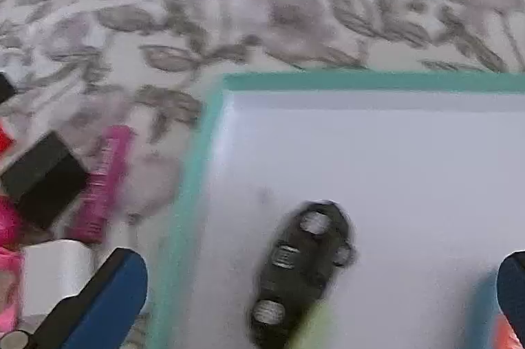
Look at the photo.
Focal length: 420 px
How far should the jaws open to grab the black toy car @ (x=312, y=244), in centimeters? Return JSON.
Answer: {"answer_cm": 3.0}
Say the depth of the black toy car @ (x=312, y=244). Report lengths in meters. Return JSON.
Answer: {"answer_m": 0.177}
